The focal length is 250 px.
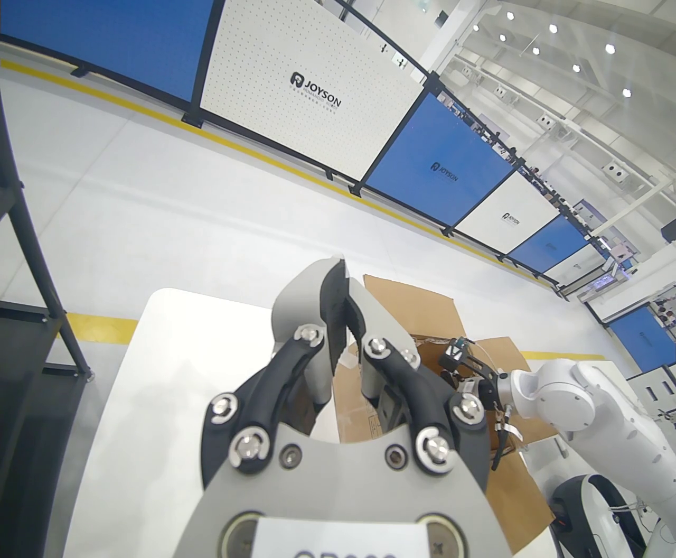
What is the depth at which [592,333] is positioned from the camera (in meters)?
3.802

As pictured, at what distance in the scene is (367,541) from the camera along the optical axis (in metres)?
0.044

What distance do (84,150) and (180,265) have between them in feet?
2.999

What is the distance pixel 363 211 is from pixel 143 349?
2.205 m

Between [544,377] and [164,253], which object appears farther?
[164,253]

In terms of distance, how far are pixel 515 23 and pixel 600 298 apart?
5.083 metres

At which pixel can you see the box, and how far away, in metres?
(417, 306), 0.565 metres

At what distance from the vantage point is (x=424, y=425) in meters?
0.064

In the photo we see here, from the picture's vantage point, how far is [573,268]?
3921 mm

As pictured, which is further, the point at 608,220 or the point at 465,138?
the point at 608,220

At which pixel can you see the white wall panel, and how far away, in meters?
[312, 94], 1.821 meters

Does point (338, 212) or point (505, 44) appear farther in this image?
point (505, 44)

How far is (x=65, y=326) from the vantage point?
54.4 cm

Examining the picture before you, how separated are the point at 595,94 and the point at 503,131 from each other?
1608 mm

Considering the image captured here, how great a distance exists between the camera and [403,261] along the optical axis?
7.280ft

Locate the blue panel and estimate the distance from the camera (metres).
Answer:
[443,175], 2.516 metres

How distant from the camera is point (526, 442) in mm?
450

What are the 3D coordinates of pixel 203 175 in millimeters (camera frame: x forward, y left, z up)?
(1614, 906, 681)

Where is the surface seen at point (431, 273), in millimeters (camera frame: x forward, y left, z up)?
(2342, -832, 57)

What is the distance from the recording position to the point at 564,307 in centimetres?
384.0
